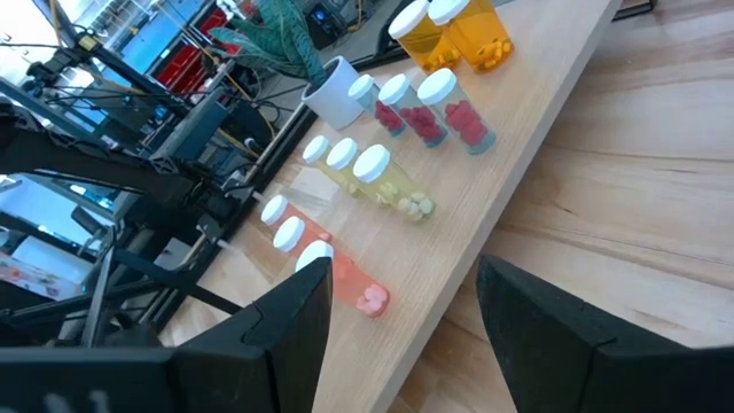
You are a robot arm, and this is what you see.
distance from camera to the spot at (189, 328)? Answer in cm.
Roughly 65.2 cm.
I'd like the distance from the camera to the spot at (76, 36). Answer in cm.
Roughly 131.5 cm.
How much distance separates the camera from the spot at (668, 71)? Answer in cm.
Roughly 25.9 cm.
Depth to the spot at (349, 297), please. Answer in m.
Roughly 0.243 m.
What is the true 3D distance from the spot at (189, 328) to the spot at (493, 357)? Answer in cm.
Roughly 59.1 cm.
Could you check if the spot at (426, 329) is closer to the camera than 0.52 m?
Yes.
